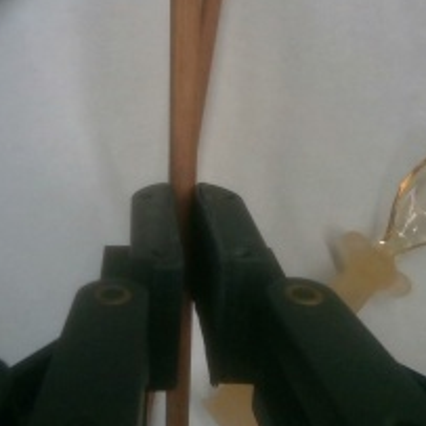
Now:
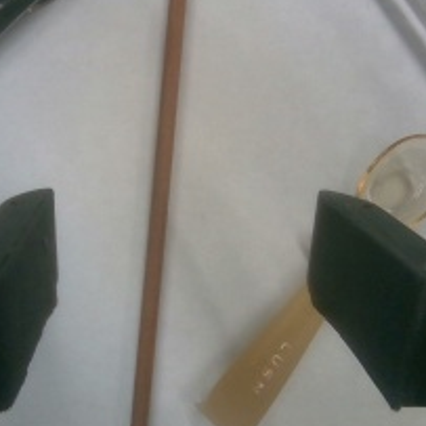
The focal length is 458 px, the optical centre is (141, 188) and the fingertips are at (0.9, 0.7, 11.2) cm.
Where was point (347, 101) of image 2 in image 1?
[401, 86]
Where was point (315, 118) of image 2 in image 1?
[363, 103]
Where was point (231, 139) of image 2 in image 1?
[266, 118]
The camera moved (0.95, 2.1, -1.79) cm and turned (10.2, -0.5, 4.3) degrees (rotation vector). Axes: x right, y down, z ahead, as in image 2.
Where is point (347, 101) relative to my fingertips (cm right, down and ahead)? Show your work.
Match in image 1: (401, 86)
Lens distortion: small
Without the rotation = (401, 86) rotated by (-10.2, 0.5, -4.3) degrees = (394, 150)
Parallax in y = 150 - 101 = 49 px
Pixels from centre = 150 - 188 = -38 px
Depth = (focal length · move down - pixels from centre · move ahead) / parallax = (458 · 2.1 - (-38) · (-1.79)) / 49 = (961.8 - 68.02) / 49 = 893.78 / 49 = 18.2 cm
Right of the camera = (x - centre x) · depth / focal length = (347 - 141) · 18.2 / 458 = 8.2 cm
Down from the camera = (y - centre y) · depth / focal length = (101 - 188) · 18.2 / 458 = -3.5 cm
Offset = (right, down, depth) - fingertips = (8.2, -3.5, 18.2) - (0.9, 0.7, 11.2) = (7.3, -4.2, 7.0) cm
Between the fingers? no
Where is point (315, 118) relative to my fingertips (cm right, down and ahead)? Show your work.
Match in image 1: (363, 103)
Lens distortion: small
Without the rotation = (363, 103) rotated by (-10.2, 0.5, -4.3) degrees = (360, 169)
Parallax in y = 169 - 118 = 51 px
Pixels from centre = 169 - 188 = -19 px
Depth = (focal length · move down - pixels from centre · move ahead) / parallax = (458 · 2.1 - (-19) · (-1.79)) / 51 = (961.8 - 34.01) / 51 = 927.79 / 51 = 18.2 cm
Right of the camera = (x - centre x) · depth / focal length = (315 - 141) · 18.2 / 458 = 6.9 cm
Down from the camera = (y - centre y) · depth / focal length = (118 - 188) · 18.2 / 458 = -2.8 cm
Offset = (right, down, depth) - fingertips = (6.9, -2.8, 18.2) - (0.9, 0.7, 11.2) = (6.0, -3.5, 7.0) cm
Between the fingers? no
